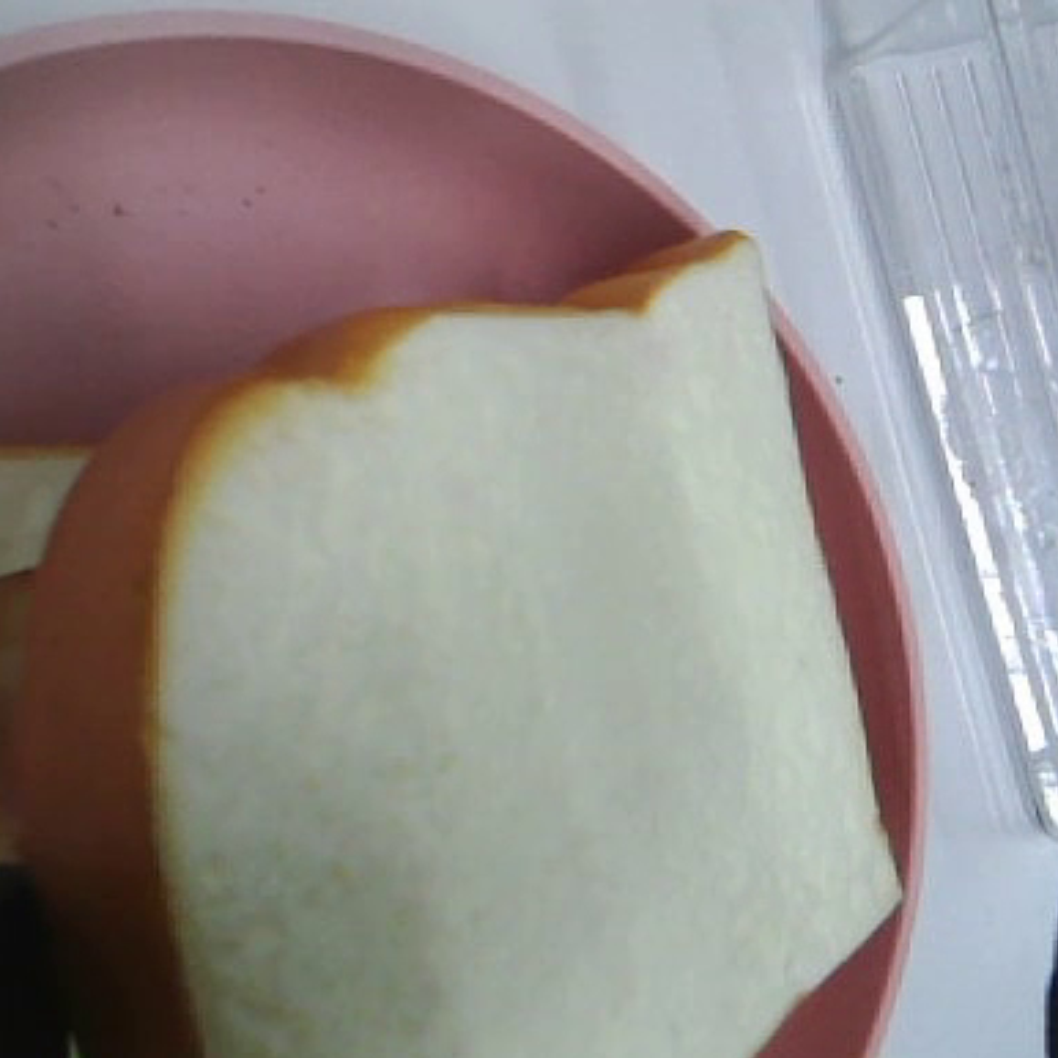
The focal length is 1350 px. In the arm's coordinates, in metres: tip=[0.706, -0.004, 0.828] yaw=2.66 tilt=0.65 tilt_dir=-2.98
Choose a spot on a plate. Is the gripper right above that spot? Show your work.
Plate: at (64, 220)
Going straight down, the gripper lands at: (207, 808)
Error right in the image: about -0.025 m
Error up in the image: about 0.082 m
Image right, in the arm's axes = (cos(yaw), sin(yaw)) = (cos(2.66), sin(2.66)) = (-0.886, 0.463)
Image up, in the arm's axes = (-sin(yaw), cos(yaw)) = (-0.463, -0.886)
Move = error right * image right + error up * image up = -0.025 * (-0.886, 0.463) + 0.082 * (-0.463, -0.886) = (-0.016, -0.084) m
New position = tip + move = (0.706, -0.004) + (-0.016, -0.084) = (0.690, -0.088) m
Distance to move = sqrt((-0.016)^2 + (-0.084)^2) = 0.086 m
Lined up (within 0.02 m)? 0.086 >= 0.02, so no
